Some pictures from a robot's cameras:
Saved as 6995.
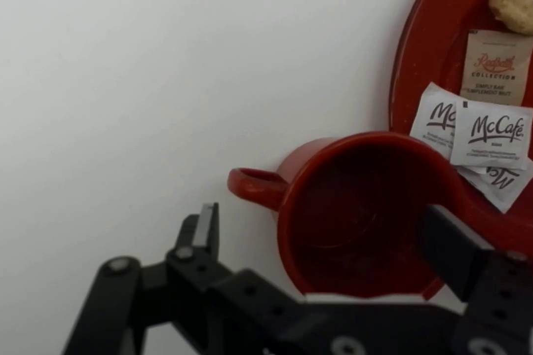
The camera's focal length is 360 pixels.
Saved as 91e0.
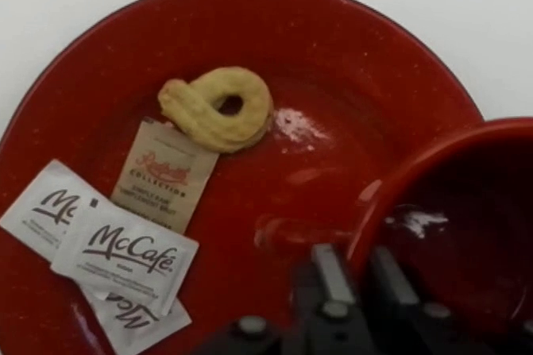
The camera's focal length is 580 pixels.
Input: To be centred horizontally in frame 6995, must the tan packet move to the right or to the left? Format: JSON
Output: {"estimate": "left"}
